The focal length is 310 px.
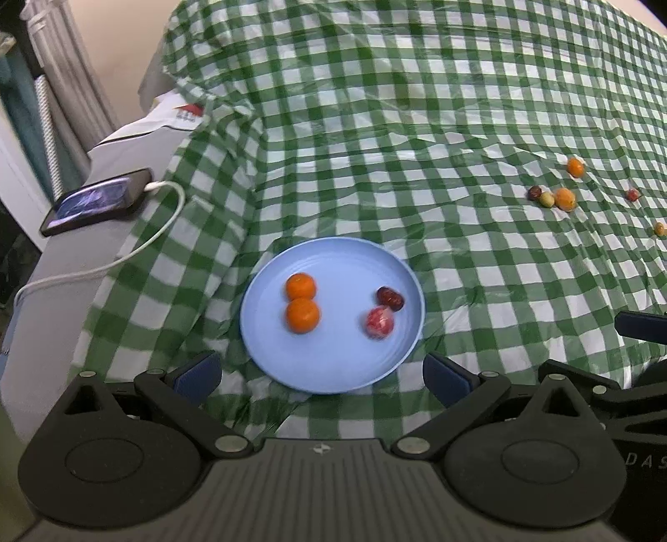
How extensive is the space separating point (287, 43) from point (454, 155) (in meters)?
0.397

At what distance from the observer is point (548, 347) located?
282 millimetres

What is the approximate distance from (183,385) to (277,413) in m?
0.191

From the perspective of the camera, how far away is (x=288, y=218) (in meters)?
0.460

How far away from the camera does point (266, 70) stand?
509mm

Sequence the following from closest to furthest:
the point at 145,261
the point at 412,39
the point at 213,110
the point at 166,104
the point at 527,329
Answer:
the point at 145,261 → the point at 527,329 → the point at 213,110 → the point at 166,104 → the point at 412,39

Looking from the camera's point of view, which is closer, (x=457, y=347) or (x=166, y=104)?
(x=457, y=347)

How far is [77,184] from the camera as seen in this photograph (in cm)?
61.3

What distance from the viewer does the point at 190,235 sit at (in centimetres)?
34.0

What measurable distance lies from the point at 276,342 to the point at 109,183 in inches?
11.12

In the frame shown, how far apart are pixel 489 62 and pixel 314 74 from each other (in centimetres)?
38.5

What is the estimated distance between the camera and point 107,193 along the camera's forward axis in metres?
0.288

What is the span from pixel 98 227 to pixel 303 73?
0.478 m

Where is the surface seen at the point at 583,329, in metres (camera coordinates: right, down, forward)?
(0.322, 0.063, 0.282)

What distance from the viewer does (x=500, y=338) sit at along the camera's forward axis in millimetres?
305

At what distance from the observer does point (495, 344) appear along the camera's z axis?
30.2cm

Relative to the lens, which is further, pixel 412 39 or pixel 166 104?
pixel 412 39

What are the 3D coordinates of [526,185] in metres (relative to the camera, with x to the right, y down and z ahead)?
(0.359, -0.165, 0.449)

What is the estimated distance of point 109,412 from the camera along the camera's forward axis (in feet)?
0.199

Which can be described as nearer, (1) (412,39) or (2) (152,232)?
(2) (152,232)

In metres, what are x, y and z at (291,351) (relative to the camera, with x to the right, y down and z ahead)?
(-0.035, 0.077, 0.325)

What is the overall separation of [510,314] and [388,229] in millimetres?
202

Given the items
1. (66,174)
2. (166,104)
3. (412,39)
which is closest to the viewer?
(166,104)
